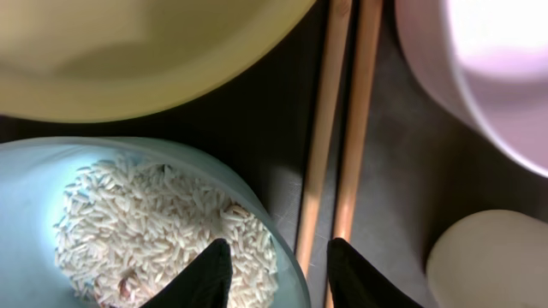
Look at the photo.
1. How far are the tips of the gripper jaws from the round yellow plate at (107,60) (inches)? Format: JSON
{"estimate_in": 3.7}
